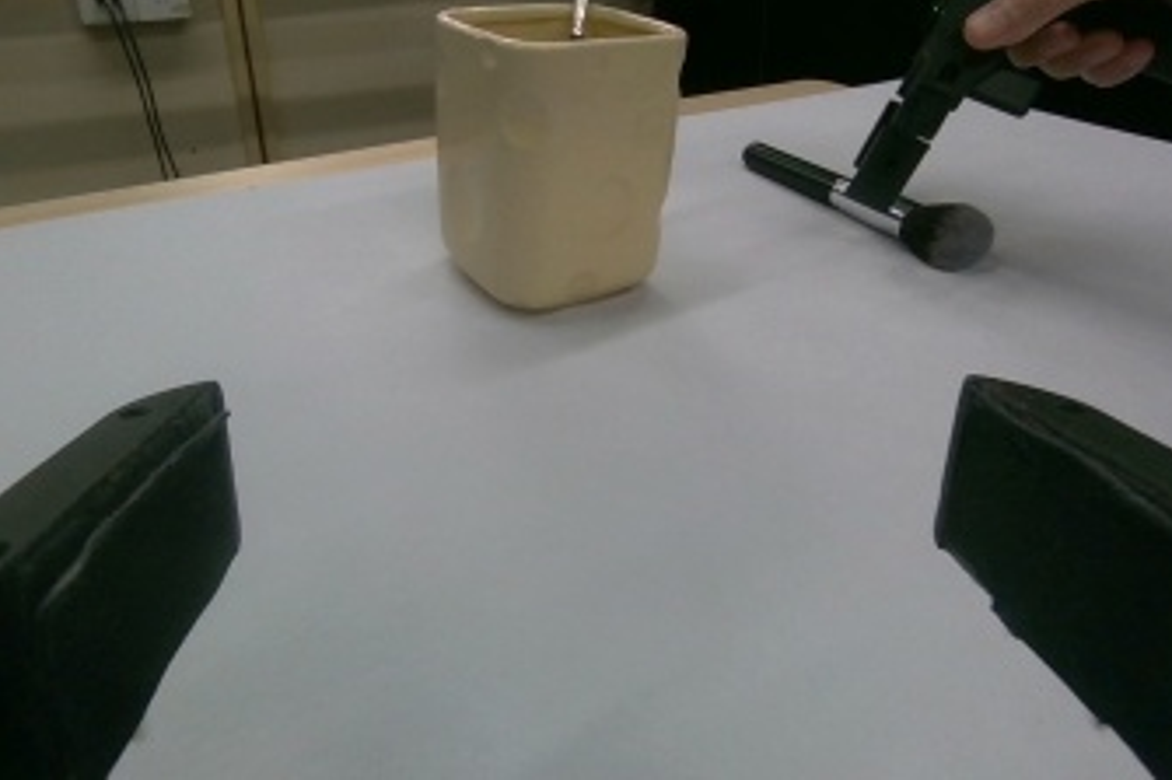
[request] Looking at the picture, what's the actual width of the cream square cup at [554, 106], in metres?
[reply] Approx. 0.094m
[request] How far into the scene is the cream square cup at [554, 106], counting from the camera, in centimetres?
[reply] Approx. 26.8cm
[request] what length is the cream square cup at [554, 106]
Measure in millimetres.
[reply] Approx. 134mm
